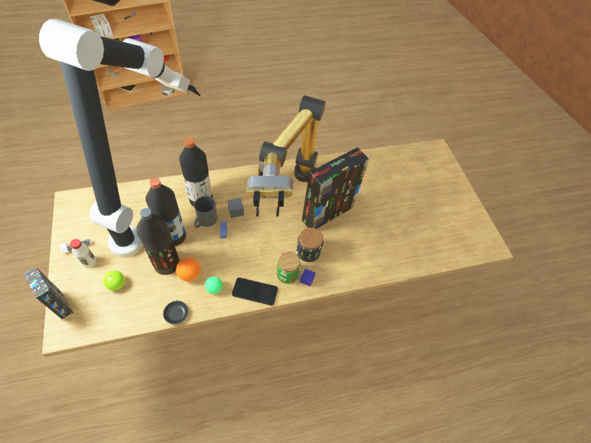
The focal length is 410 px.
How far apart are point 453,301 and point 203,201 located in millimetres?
1420

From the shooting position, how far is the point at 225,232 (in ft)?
4.773

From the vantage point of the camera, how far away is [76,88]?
37.05 inches

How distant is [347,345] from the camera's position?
197.3 cm

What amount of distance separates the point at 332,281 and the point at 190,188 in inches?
23.21

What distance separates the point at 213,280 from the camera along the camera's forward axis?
131.4 centimetres

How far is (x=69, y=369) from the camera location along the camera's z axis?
1.823 m

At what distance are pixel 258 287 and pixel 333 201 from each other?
0.390m

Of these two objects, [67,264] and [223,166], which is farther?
[223,166]

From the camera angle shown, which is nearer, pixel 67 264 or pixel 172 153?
pixel 67 264

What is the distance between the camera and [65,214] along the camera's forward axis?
1.471 m

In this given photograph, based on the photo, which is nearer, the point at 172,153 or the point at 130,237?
the point at 130,237

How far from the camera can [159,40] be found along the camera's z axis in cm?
261.4

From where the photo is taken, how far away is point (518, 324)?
2096 millimetres

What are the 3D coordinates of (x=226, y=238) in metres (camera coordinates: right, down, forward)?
(-0.247, 0.062, 1.466)

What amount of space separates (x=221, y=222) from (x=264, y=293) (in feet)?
1.024

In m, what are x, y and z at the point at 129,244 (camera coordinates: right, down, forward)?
(-0.559, 0.076, 1.381)

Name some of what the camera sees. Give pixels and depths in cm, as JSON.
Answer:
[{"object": "phone", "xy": [255, 291], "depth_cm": 135.6}, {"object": "bowl", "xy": [175, 312], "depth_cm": 130.2}, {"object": "jar", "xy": [309, 244], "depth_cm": 135.9}, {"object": "bottle", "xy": [83, 253], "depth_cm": 129.2}]
